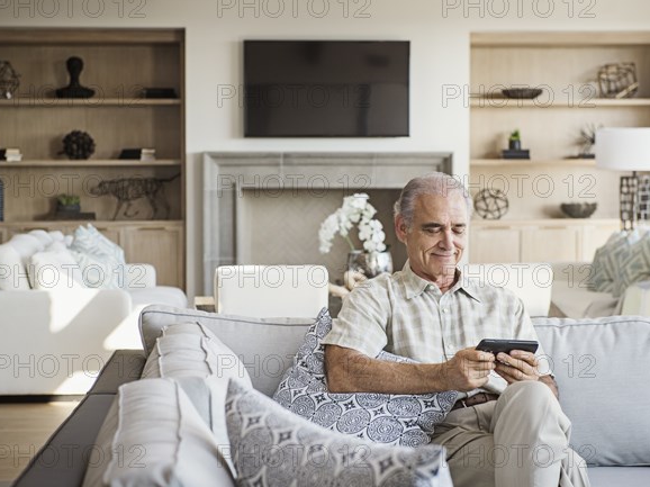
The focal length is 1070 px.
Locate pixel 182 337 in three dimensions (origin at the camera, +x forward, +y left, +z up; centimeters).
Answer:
(249, 33, -22)

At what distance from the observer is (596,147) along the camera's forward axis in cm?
691

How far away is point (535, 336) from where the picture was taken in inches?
110

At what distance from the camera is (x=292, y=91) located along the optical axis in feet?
25.6

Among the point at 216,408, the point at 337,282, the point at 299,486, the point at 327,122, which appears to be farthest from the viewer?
the point at 327,122

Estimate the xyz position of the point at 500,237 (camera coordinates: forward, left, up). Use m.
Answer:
(8.02, -1.32, 0.04)

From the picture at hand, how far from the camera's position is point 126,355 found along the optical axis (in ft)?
9.33

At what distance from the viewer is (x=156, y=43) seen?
8.07 metres

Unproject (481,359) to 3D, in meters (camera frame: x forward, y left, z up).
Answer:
(2.42, -0.35, -0.26)

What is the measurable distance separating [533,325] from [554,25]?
5.37 metres

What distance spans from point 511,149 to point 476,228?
0.71 meters

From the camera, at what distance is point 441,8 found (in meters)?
7.73

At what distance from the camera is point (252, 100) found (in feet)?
25.5

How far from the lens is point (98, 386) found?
99.8 inches

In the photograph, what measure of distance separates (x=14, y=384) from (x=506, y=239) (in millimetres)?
4124

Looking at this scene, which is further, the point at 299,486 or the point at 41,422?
the point at 41,422

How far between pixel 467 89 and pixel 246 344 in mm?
5347

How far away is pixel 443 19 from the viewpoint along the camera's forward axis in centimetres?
776

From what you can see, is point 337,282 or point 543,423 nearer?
point 543,423

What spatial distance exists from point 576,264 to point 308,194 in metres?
2.35

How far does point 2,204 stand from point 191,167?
4.92ft

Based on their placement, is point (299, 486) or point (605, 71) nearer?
point (299, 486)

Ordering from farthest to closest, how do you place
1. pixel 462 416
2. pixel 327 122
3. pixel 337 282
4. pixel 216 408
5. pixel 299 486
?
pixel 327 122, pixel 337 282, pixel 462 416, pixel 216 408, pixel 299 486
